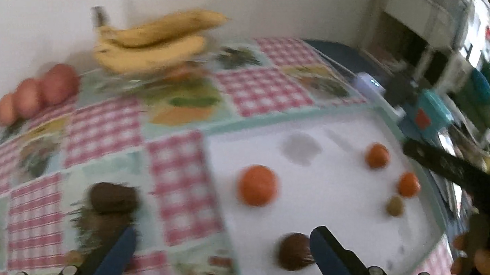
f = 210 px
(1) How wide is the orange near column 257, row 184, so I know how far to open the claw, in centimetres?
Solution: To fit around the orange near column 257, row 184, the fingers should spread 3.6 cm.
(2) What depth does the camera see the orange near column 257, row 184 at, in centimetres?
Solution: The orange near column 257, row 184 has a depth from the camera of 18.2 cm.
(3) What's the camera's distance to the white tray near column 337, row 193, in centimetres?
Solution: Seen from the camera, the white tray near column 337, row 193 lies at a depth of 21.1 cm.
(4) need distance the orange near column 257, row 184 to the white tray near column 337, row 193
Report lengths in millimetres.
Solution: Taking depth into account, the orange near column 257, row 184 and the white tray near column 337, row 193 are 105 mm apart.
